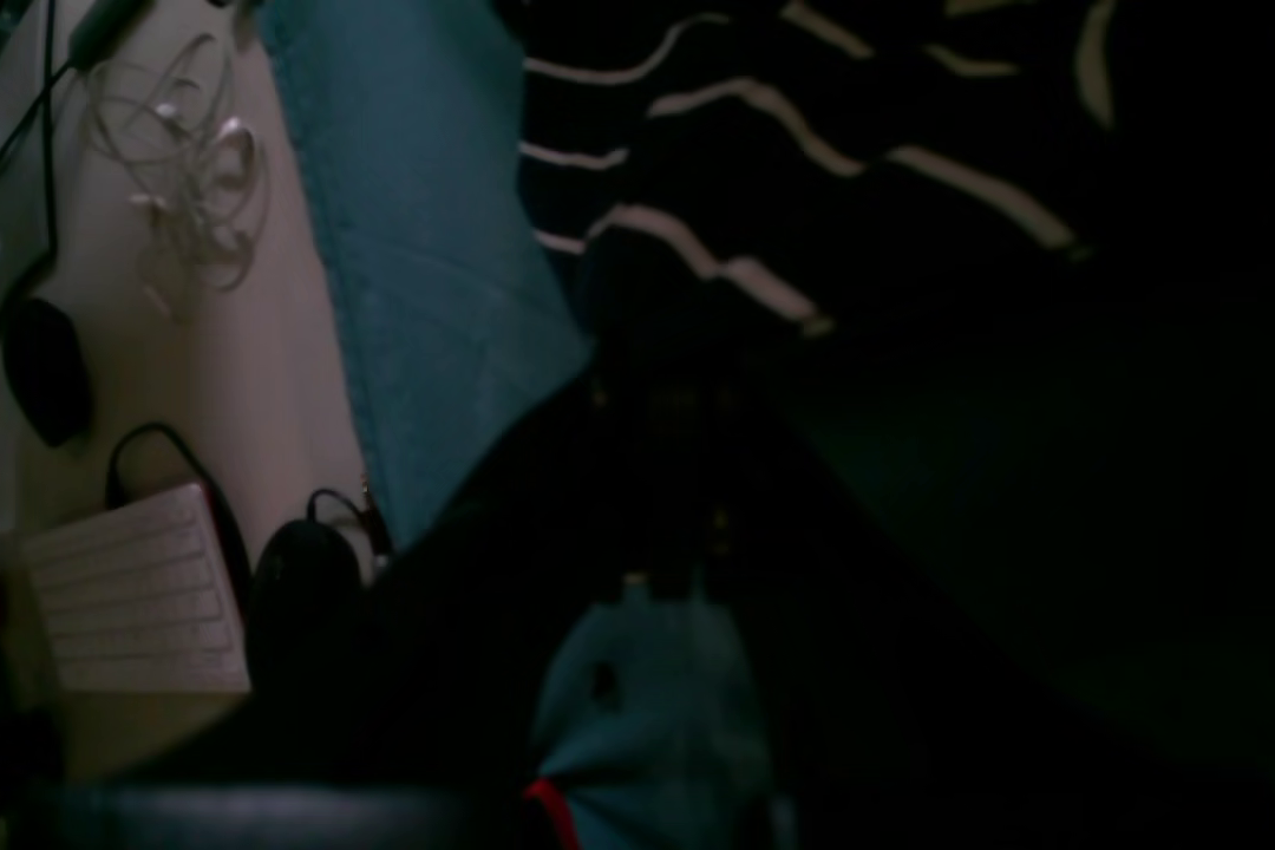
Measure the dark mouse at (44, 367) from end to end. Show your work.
True size ≈ 11.1 cm
Edges: (27, 301), (64, 442)
Size in pixels = √((64 - 27)² + (442 - 301)²) = 146 px
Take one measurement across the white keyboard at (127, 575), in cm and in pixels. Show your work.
True size ≈ 12.4 cm
Edges: (110, 512), (160, 691)
Size in pixels = √((160 - 110)² + (691 - 512)²) = 186 px
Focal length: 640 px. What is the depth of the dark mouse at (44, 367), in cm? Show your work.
Depth = focal length × true size / size in pixels = 640 × 11.1 / 146 = 48.7 cm
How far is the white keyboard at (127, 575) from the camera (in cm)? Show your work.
Depth = focal length × true size / size in pixels = 640 × 12.4 / 186 = 42.7 cm
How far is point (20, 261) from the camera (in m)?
0.53
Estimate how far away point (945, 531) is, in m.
0.17
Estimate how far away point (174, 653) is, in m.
0.41
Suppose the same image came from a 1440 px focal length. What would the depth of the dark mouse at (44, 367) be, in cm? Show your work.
Depth = focal length × true size / size in pixels = 1440 × 11.1 / 146 = 109.5 cm
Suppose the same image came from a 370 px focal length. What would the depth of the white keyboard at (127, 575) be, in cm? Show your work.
Depth = focal length × true size / size in pixels = 370 × 12.4 / 186 = 24.7 cm
